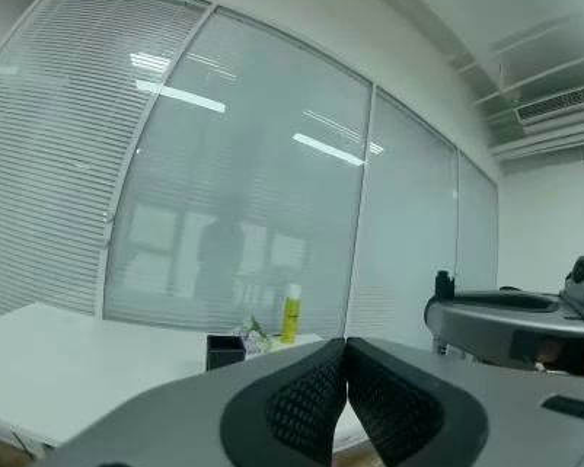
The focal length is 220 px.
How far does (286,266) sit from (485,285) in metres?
2.26

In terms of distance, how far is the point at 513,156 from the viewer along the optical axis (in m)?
1.76

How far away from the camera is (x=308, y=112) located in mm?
1078

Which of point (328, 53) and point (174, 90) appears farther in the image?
point (328, 53)

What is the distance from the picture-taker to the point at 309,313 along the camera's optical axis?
1.03m

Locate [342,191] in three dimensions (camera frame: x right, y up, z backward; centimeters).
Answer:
(26.6, 22.7, -113.3)

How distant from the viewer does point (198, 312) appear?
0.86 m

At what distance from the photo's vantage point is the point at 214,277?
895mm

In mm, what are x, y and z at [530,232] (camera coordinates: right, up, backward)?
(2779, 23, -1663)

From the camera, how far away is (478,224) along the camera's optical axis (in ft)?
5.66

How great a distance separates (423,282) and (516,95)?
8.991 ft

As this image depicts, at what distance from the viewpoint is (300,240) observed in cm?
103.5

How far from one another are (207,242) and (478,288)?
7.853 ft

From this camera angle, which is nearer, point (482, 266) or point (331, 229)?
point (331, 229)

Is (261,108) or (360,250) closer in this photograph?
(261,108)

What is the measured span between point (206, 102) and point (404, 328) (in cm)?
168.8

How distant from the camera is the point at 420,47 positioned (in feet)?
5.08

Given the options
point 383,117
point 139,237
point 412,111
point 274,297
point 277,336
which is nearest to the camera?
point 139,237

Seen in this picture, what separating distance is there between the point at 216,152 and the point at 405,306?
1.39m

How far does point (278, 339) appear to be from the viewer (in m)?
0.88

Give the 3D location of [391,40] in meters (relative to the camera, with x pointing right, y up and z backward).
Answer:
(0.758, 1.682, -1.388)

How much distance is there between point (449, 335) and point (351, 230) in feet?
3.46

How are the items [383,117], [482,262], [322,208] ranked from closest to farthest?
[322,208] < [383,117] < [482,262]
